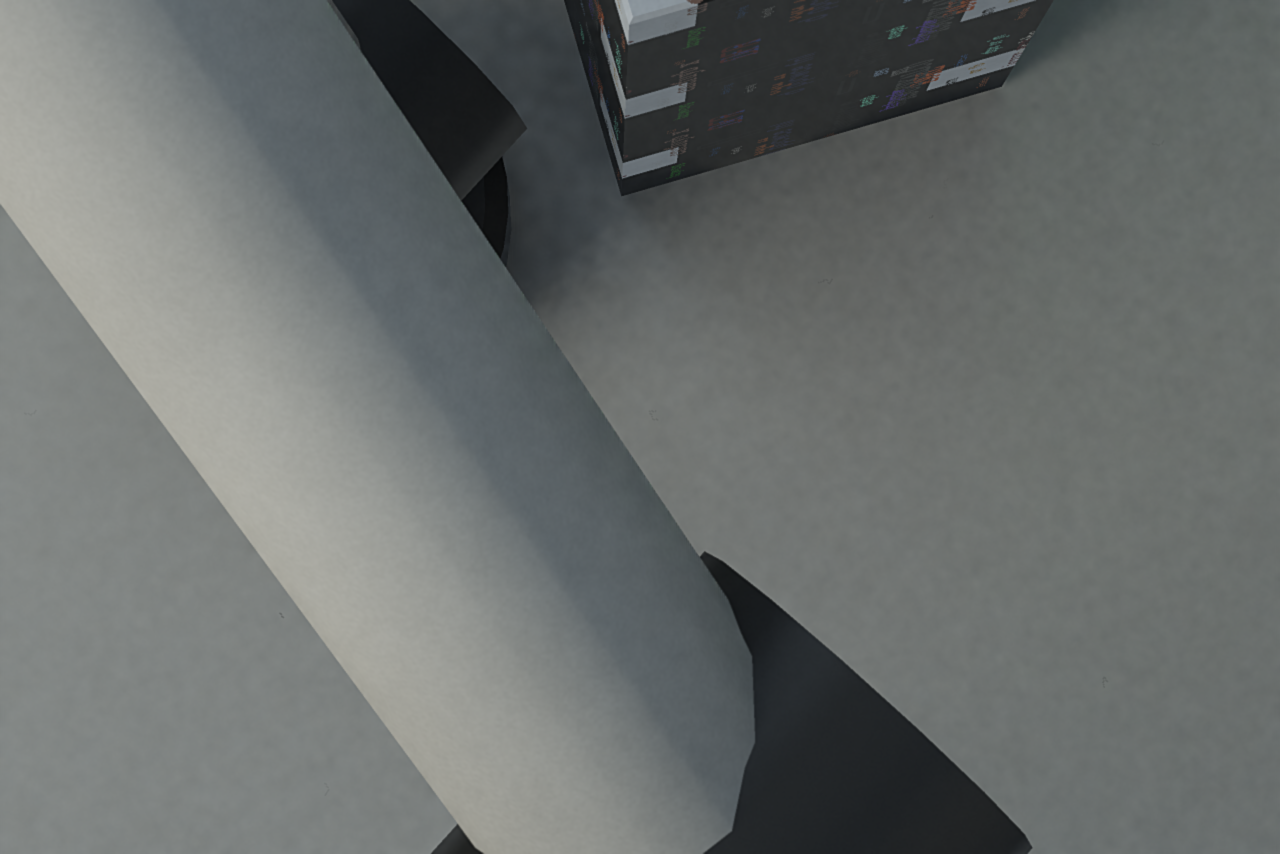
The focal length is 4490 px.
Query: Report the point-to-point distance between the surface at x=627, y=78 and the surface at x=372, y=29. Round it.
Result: 4 centimeters
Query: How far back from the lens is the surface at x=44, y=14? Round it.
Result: 47 centimeters
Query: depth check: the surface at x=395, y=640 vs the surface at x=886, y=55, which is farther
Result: The surface at x=886, y=55
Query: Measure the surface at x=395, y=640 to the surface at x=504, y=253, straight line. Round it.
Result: 28 centimeters
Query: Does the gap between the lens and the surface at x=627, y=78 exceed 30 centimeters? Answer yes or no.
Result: Yes
